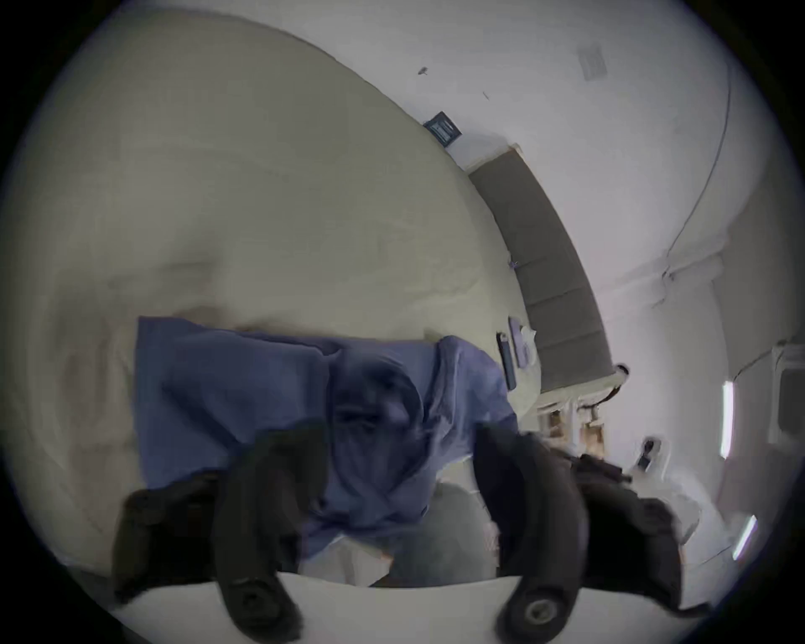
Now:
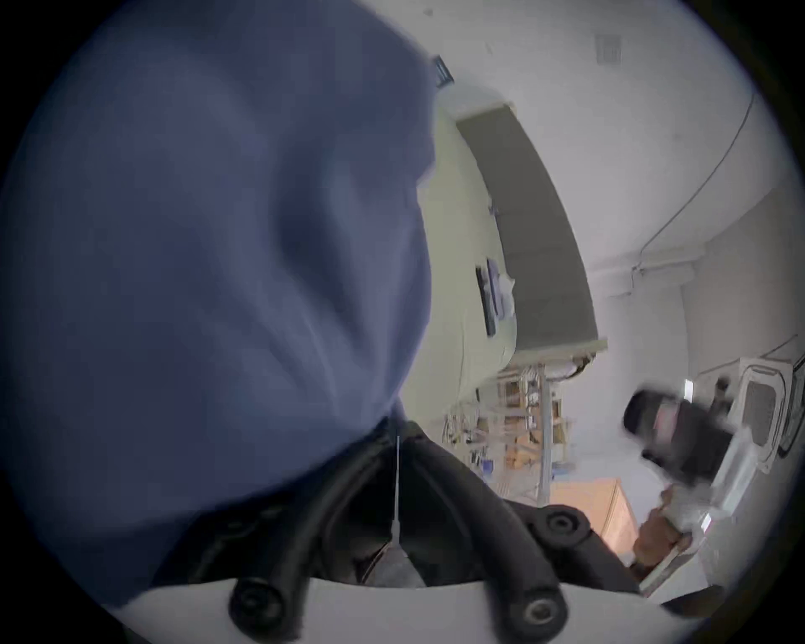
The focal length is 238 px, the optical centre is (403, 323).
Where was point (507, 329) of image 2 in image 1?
[532, 375]
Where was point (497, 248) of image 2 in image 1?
[519, 301]
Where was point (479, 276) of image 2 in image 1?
[499, 341]
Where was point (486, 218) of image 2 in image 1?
[506, 277]
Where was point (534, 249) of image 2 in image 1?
[551, 297]
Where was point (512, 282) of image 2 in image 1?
[533, 332]
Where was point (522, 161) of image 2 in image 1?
[534, 209]
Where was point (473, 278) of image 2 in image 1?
[495, 343]
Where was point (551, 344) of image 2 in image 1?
[572, 381]
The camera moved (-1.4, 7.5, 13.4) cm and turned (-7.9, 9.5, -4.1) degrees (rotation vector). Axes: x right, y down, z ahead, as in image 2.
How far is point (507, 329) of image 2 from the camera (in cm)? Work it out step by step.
Match in image 1: (532, 375)
Lens distortion: too large to triangulate
Estimated depth ≈ 63.9 cm
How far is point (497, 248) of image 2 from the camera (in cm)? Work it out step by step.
Match in image 1: (519, 301)
Lens distortion: too large to triangulate
Estimated depth ≈ 68.7 cm
